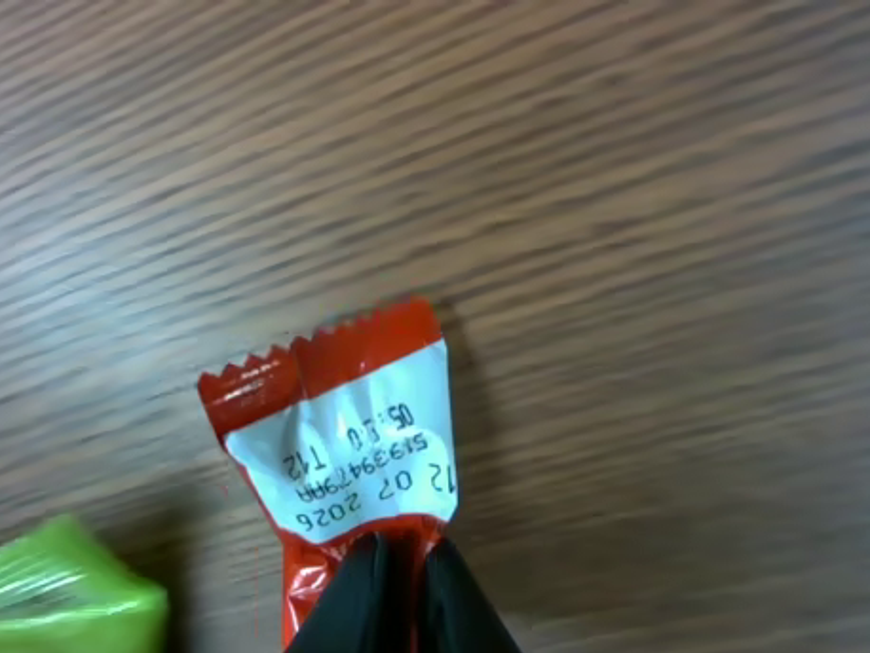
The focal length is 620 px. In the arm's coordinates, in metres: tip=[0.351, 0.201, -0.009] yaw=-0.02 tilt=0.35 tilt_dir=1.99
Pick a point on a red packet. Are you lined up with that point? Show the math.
Red packet: at (327, 410)
Where the gripper would land: (407, 553)
Gap right in the picture ≈ -0.010 m
Gap up in the picture ≈ 0.025 m
Picture right, in the arm's axes = (cos(yaw), sin(yaw)) = (cos(-0.02), sin(-0.02)) = (1.000, -0.020)
Picture up, in the arm's axes = (-sin(yaw), cos(yaw)) = (0.020, 1.000)
Move = gap right × picture right + gap up × picture up = -0.010 × (1.000, -0.020) + 0.025 × (0.020, 1.000) = (-0.009, 0.025) m
Goal = tip + move = (0.351, 0.201) + (-0.009, 0.025) = (0.342, 0.226) m
Distance to move = √((-0.009)² + 0.025²) = 0.027 m
Lined up (within 0.02 m)? 0.027 ≥ 0.02, so no
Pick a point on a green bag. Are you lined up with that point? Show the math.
Green bag: at (40, 615)
Where the gripper would land: (407, 553)
Gap right in the picture ≈ -0.058 m
Gap up in the picture ≈ -0.010 m
Picture right, in the arm's axes = (cos(yaw), sin(yaw)) = (cos(-0.02), sin(-0.02)) = (1.000, -0.020)
Picture up, in the arm's axes = (-sin(yaw), cos(yaw)) = (0.020, 1.000)
Move = gap right × picture right + gap up × picture up = -0.058 × (1.000, -0.020) + (-0.010) × (0.020, 1.000) = (-0.058, -0.009) m
Goal = tip + move = (0.351, 0.201) + (-0.058, -0.009) = (0.293, 0.192) m
Distance to move = √((-0.058)² + (-0.009)²) = 0.059 m
Lined up (within 0.02 m)? 0.059 ≥ 0.02, so no
